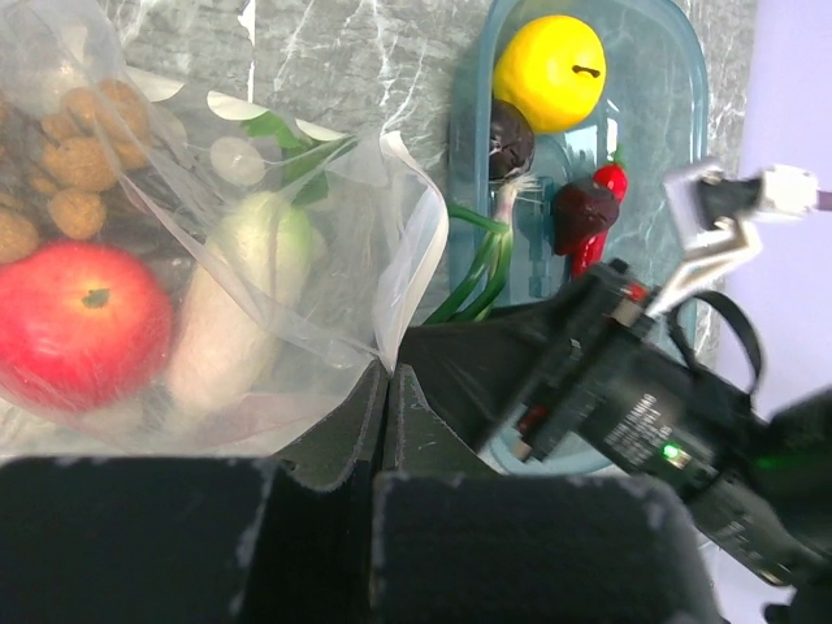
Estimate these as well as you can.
the yellow fruit at column 550, row 72 how wide
[A] 4.6 centimetres
[B] 13.1 centimetres
[C] 7.8 centimetres
C
Which one is deeper in the image, the red apple or the yellow fruit at column 550, row 72?
[A] the red apple
[B] the yellow fruit
B
Say how far the red apple at column 85, row 312 is from the yellow fruit at column 550, row 72.
[A] 57.3 centimetres
[B] 102.4 centimetres
[C] 32.1 centimetres
C
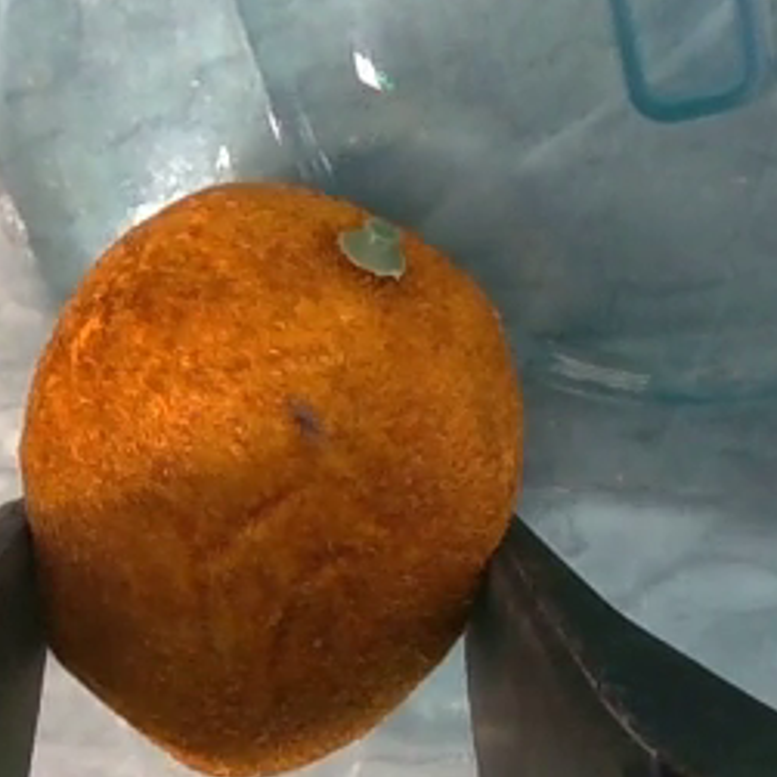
the yellow-orange fruit how wide
[A] 9.9 centimetres
[B] 5.2 centimetres
[C] 19.0 centimetres
[D] 2.7 centimetres
B
